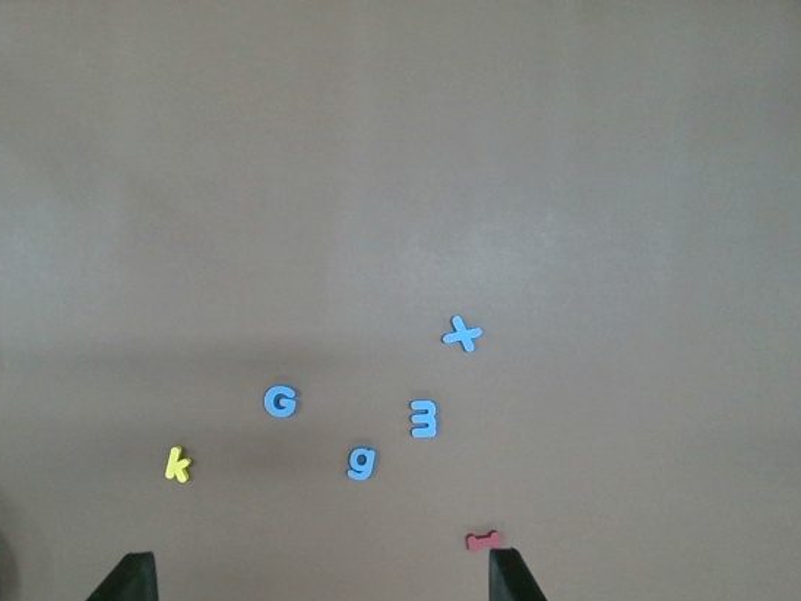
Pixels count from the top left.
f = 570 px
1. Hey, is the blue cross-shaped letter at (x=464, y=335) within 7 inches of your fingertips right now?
No.
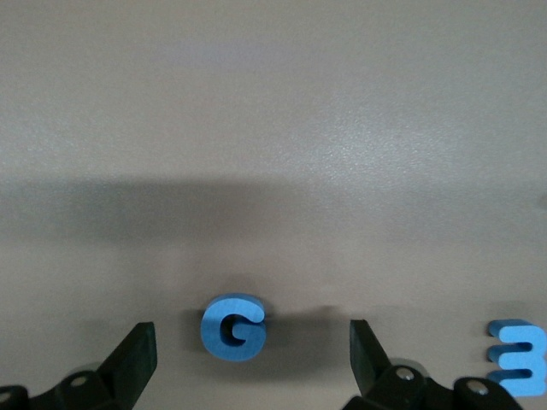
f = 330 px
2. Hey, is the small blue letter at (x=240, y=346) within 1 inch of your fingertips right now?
Yes.
